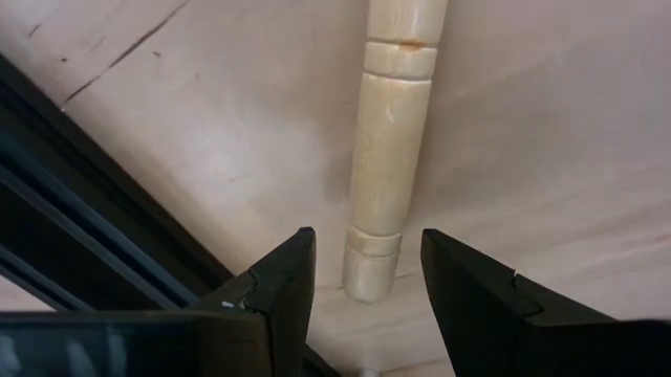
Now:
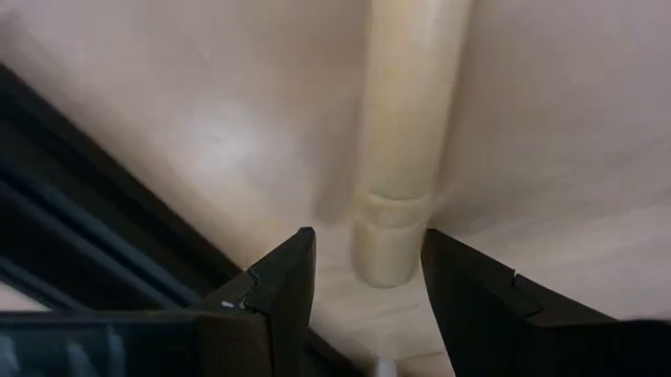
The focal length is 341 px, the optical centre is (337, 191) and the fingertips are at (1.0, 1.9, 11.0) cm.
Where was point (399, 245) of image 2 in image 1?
[381, 269]
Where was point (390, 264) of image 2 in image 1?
[374, 284]
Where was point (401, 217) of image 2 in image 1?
[384, 246]
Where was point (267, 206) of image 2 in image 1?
[270, 232]
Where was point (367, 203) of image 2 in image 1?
[357, 235]
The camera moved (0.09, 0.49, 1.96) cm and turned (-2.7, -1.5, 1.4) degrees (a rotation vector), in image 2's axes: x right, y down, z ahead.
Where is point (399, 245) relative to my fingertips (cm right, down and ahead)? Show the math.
Match in image 1: (381, 269)
Lens distortion: small
Without the rotation = (381, 269) rotated by (2.7, 1.5, -1.4) degrees = (391, 251)
Parallax in x = 391 - 399 = -8 px, too small to triangulate
Estimated depth ≈ 10.9 cm
Right of the camera = (x - centre x) * depth / focal length = (399 - 337) * 10.9 / 341 = 2.0 cm
Down from the camera = (y - centre y) * depth / focal length = (245 - 191) * 10.9 / 341 = 1.7 cm
Offset = (right, down, depth) - fingertips = (2.0, 1.7, 10.9) - (1.0, 1.9, 11.0) = (1.0, -0.2, -0.1) cm
If I closed now, would that point be between the fingertips? yes
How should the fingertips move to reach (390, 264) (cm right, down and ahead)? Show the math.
Match in image 1: (374, 284)
Lens distortion: small
Without the rotation = (374, 284) rotated by (2.7, 1.5, -1.4) degrees = (385, 266)
Parallax in x = 385 - 390 = -5 px, too small to triangulate
Estimated depth ≈ 11.4 cm
Right of the camera = (x - centre x) * depth / focal length = (390 - 337) * 11.4 / 341 = 1.8 cm
Down from the camera = (y - centre y) * depth / focal length = (264 - 191) * 11.4 / 341 = 2.4 cm
Offset = (right, down, depth) - fingertips = (1.8, 2.4, 11.4) - (1.0, 1.9, 11.0) = (0.8, 0.5, 0.4) cm
If I closed now, would that point be between the fingertips? yes
